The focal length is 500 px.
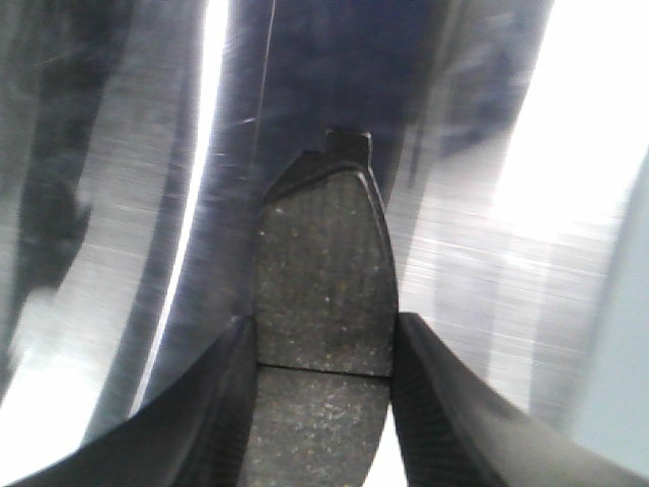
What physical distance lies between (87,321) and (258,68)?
5.08 inches

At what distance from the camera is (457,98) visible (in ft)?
0.649

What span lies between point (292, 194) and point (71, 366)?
0.529ft

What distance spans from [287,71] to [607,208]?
137 millimetres

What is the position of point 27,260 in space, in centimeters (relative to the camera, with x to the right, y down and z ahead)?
(-12.7, 1.4, 21.6)

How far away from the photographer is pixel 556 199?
0.650 ft

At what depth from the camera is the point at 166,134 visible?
21.0 cm

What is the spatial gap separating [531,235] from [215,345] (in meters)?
0.146

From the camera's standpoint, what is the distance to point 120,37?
0.209 meters

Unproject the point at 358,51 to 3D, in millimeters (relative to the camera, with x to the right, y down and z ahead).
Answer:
(13, -70, 200)

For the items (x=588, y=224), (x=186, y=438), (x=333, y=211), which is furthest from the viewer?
(x=588, y=224)

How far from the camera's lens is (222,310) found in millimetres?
212

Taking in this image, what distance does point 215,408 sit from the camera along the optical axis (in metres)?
0.078

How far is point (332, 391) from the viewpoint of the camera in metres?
0.119

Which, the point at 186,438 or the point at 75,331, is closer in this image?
the point at 186,438

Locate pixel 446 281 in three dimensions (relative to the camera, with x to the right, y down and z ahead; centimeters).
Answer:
(5.0, 2.2, 20.4)

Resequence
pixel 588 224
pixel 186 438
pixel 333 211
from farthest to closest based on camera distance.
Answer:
pixel 588 224, pixel 333 211, pixel 186 438

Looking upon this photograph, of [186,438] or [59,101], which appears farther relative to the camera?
[59,101]

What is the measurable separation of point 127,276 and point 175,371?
0.149ft

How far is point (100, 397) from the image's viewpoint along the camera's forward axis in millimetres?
217

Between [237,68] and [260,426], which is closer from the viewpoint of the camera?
[260,426]

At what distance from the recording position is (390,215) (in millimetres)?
202

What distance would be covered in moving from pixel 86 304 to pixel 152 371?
1.58 inches
